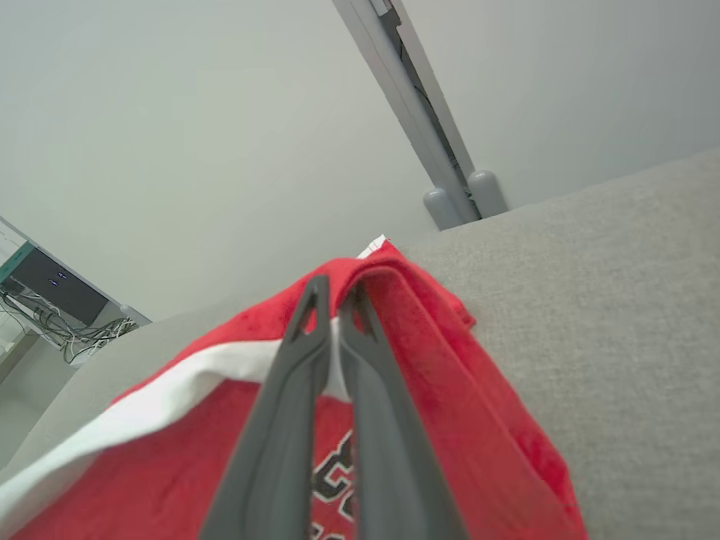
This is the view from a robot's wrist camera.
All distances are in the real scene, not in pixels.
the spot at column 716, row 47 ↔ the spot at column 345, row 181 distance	18.6 inches
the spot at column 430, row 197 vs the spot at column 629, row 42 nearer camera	the spot at column 629, row 42
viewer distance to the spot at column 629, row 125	18.5 inches
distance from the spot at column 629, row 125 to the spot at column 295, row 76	17.2 inches
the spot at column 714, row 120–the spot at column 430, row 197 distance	13.9 inches
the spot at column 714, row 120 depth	17.5 inches
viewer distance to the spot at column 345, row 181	24.0 inches
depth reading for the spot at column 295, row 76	19.6 inches
